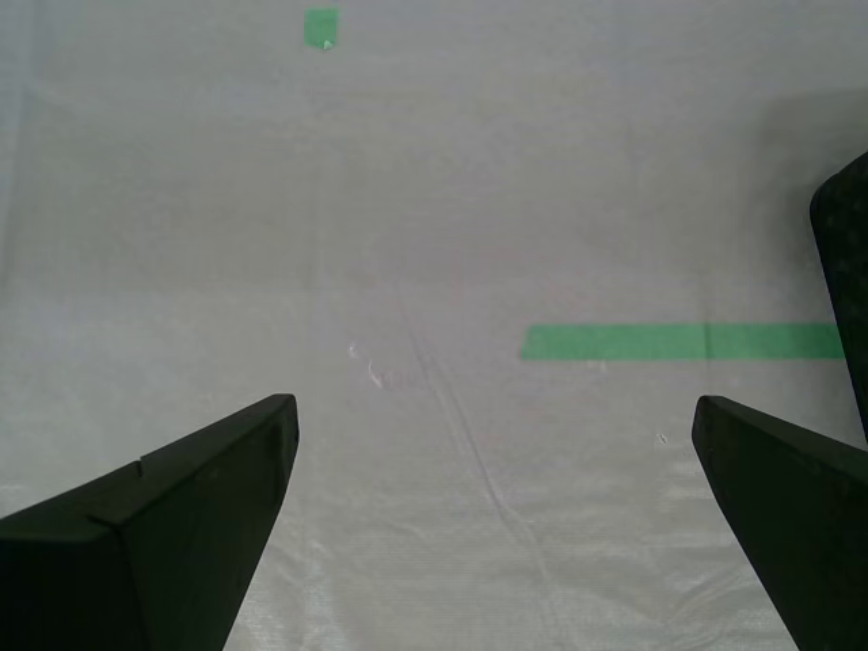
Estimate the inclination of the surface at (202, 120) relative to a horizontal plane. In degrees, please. 0
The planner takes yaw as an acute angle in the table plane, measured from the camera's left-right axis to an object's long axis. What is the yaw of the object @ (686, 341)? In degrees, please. 0
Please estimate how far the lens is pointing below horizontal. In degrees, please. 80
